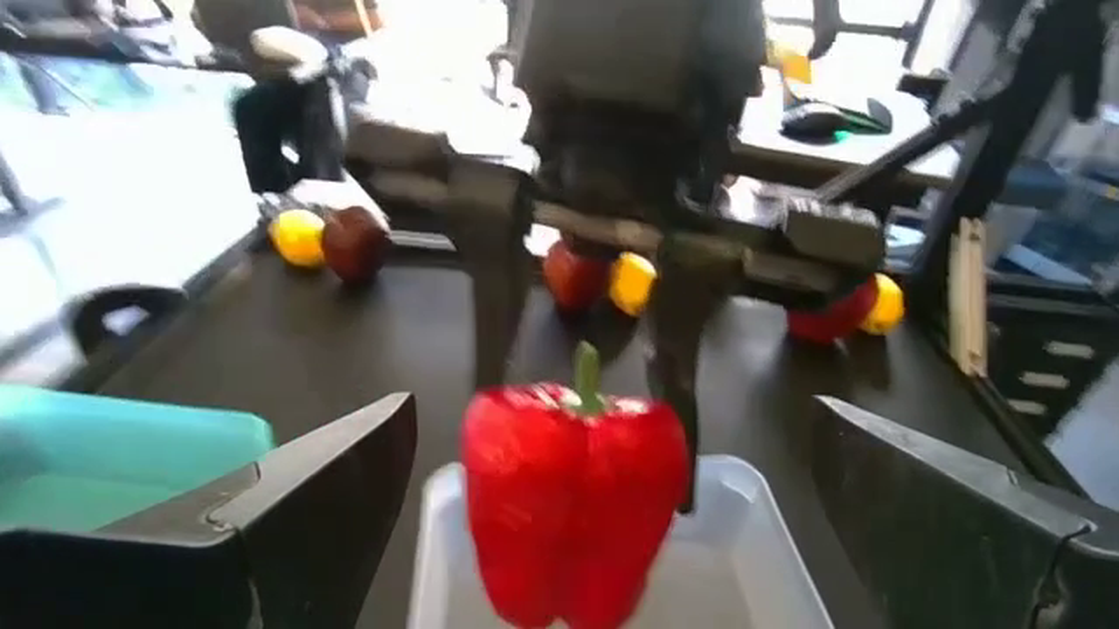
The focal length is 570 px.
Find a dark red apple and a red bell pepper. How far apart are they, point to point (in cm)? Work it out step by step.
Dark red apple: at (355, 233), depth ≈ 52.7 cm
Red bell pepper: at (572, 455), depth ≈ 13.6 cm
Difference across the image ≈ 22.7 cm
Depth difference = 52.7 - 13.6 = 39.1 cm
Distance = sqrt(difference across the image^2 + depth difference^2) = sqrt(22.7^2 + 39.1^2) = 45.2 cm
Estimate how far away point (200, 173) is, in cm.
265.9
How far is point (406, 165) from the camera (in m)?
0.19
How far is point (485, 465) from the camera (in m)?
0.14
